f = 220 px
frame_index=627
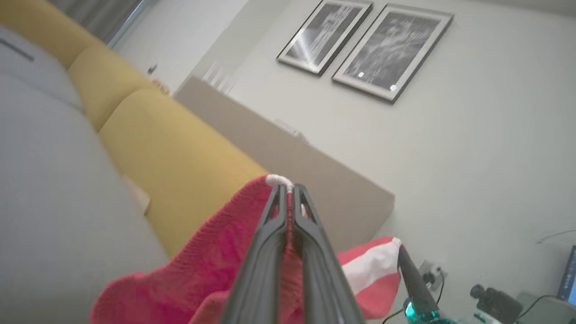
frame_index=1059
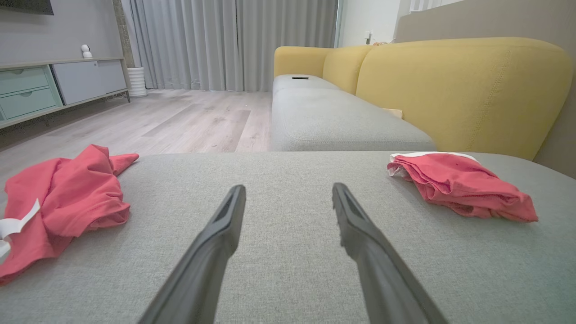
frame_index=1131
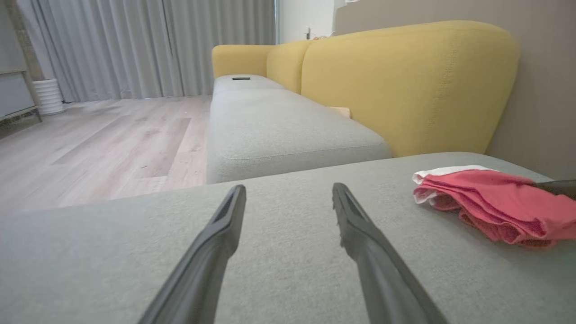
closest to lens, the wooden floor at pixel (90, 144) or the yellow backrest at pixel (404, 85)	the yellow backrest
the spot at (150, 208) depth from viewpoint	0.31 meters
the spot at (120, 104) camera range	2.86 meters
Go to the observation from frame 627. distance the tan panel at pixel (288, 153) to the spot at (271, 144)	0.11 meters
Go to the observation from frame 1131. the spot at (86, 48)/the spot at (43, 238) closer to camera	the spot at (43, 238)
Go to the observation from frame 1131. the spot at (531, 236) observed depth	0.21 meters
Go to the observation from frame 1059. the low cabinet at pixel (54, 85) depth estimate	1.64 meters
